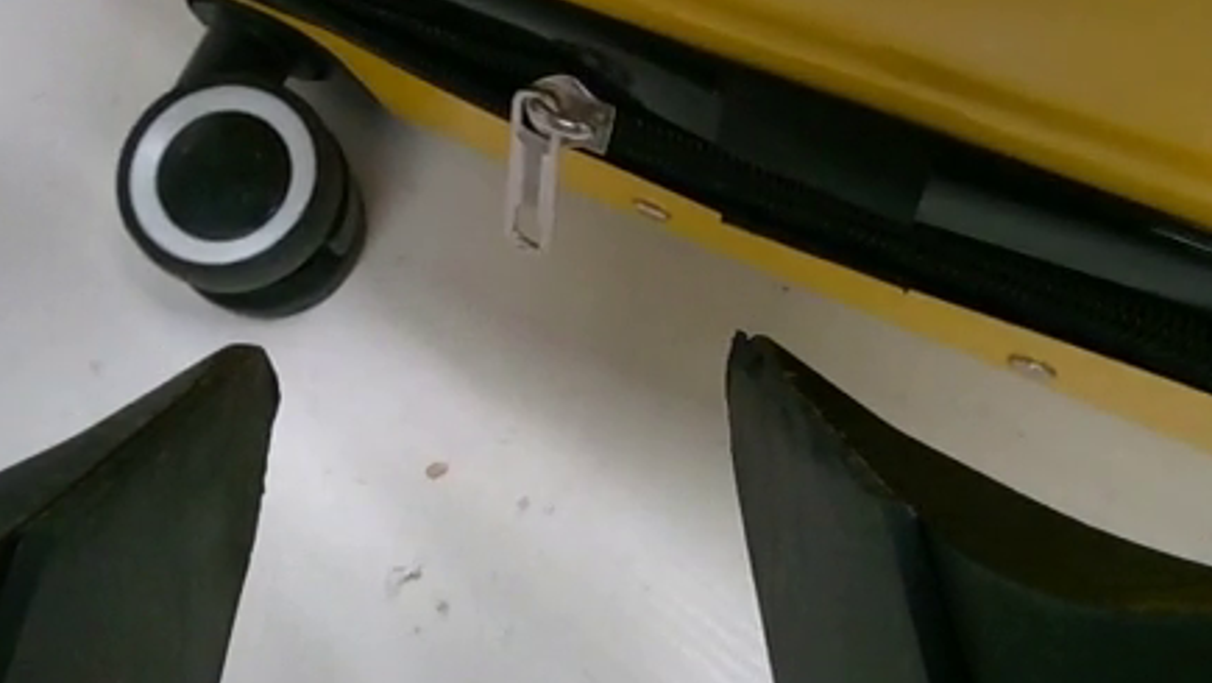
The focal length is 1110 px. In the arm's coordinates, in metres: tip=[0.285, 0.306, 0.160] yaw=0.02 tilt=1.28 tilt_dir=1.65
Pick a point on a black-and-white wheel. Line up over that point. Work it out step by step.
Black-and-white wheel: pixel (238, 193)
Going straight down, the gripper lands at: (630, 506)
Offset right in the picture ≈ -0.087 m
Offset up in the picture ≈ 0.072 m
Picture right, in the arm's axes = (cos(yaw), sin(yaw)) = (cos(0.02), sin(0.02)) = (1.000, 0.020)
Picture up, in the arm's axes = (-sin(yaw), cos(yaw)) = (-0.020, 1.000)
Move = offset right * picture right + offset up * picture up = -0.087 * (1.000, 0.020) + 0.072 * (-0.020, 1.000) = (-0.088, 0.070) m
Goal = tip + move = (0.285, 0.306) + (-0.088, 0.070) = (0.197, 0.376) m
Length of the move = sqrt((-0.088)^2 + 0.070^2) = 0.112 m
Lined up before the move (within 0.02 m)? 0.112 >= 0.02, so no
